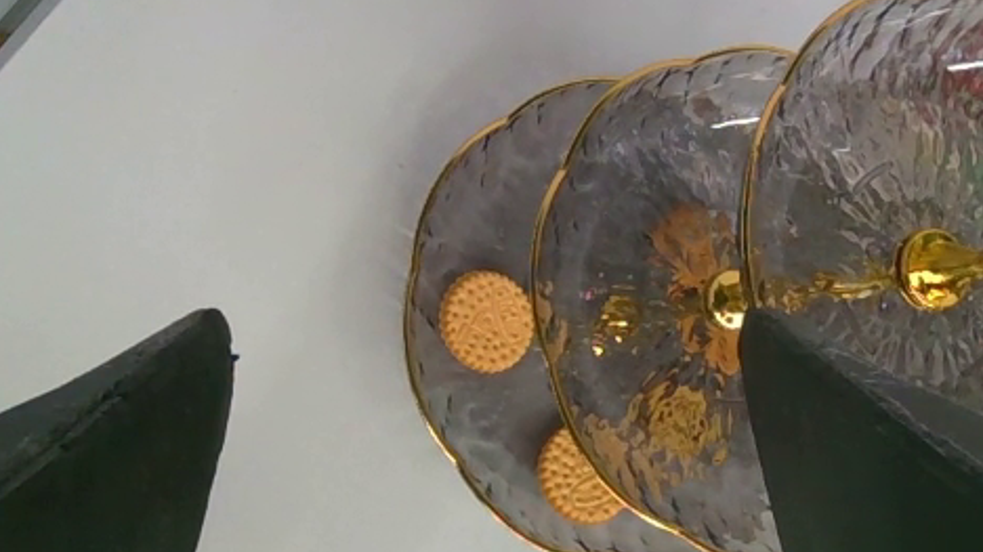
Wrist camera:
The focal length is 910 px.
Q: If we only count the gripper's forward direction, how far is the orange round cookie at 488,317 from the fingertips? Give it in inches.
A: The orange round cookie at 488,317 is 6.4 in ahead.
